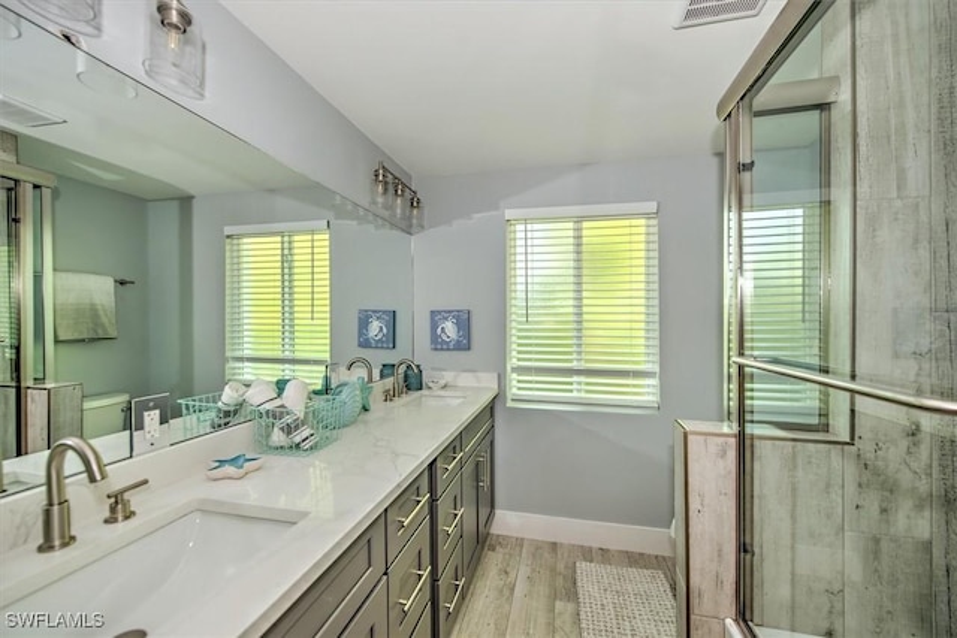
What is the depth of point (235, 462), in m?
1.22
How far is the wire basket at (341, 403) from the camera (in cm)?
172.9
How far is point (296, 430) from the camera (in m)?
1.40
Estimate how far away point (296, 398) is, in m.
1.43
